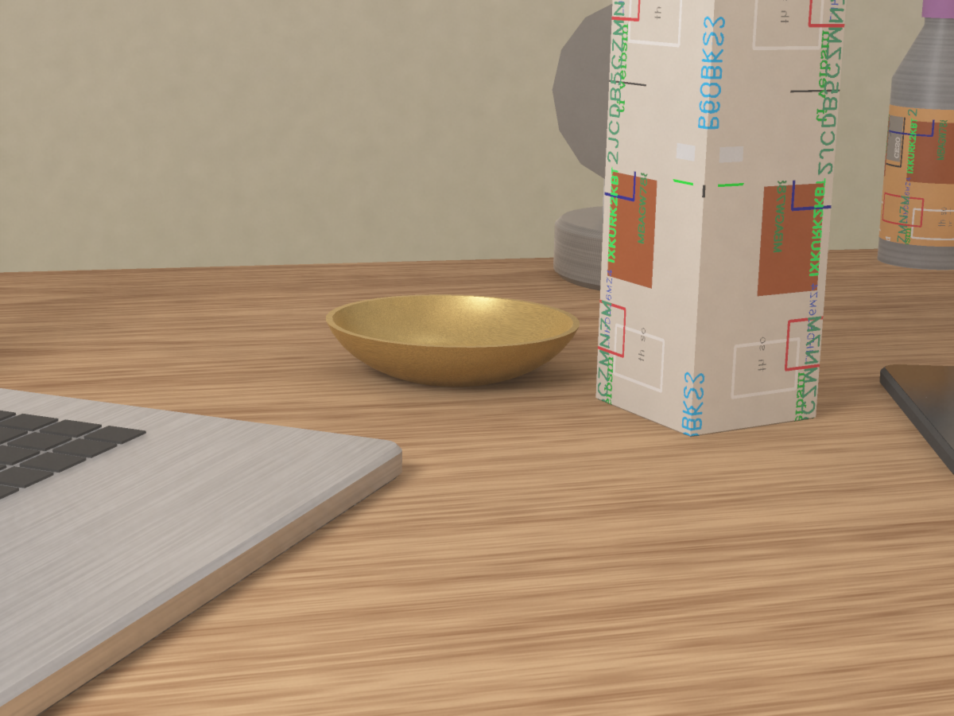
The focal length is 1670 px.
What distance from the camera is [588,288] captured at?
3.194 ft

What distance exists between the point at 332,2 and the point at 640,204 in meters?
2.831

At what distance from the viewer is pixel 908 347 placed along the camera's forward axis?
84.1 cm

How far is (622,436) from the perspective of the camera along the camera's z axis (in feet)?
2.193

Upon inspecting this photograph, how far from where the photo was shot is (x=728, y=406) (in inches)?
26.59

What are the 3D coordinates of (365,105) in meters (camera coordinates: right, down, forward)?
(-0.233, -0.528, 3.496)

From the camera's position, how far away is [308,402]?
27.88 inches

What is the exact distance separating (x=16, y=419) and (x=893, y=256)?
2.089 feet

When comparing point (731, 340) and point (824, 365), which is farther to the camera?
point (824, 365)

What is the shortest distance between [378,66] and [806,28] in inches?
114.05

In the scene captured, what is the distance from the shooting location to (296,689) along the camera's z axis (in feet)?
1.409

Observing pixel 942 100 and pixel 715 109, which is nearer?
pixel 715 109

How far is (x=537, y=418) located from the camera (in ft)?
2.267

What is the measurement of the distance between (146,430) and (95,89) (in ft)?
8.926

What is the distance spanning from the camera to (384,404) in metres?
0.707

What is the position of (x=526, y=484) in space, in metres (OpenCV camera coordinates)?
(0.018, 0.046, 0.603)

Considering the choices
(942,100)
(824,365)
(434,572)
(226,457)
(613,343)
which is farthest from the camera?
(942,100)

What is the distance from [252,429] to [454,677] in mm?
206

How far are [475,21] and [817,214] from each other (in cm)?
298.1

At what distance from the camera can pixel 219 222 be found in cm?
339.2

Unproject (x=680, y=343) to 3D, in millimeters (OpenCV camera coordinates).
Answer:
(81, -6, 668)

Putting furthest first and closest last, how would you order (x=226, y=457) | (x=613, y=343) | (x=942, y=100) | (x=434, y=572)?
(x=942, y=100)
(x=613, y=343)
(x=226, y=457)
(x=434, y=572)

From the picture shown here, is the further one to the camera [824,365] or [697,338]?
[824,365]
